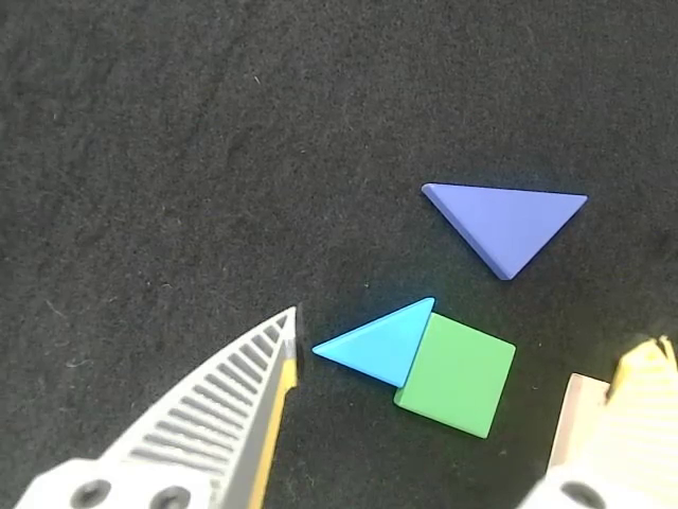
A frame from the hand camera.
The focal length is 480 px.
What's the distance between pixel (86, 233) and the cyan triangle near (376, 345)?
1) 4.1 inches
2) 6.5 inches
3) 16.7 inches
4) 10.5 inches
1
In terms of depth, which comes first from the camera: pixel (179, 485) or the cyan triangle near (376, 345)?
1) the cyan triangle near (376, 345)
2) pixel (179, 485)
2
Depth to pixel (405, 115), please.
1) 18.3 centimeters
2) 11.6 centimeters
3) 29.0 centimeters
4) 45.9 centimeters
1
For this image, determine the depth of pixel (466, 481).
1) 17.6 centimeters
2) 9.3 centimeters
1
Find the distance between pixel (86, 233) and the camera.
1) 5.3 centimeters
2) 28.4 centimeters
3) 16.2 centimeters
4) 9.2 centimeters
3
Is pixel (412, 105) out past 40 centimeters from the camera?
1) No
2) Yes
1
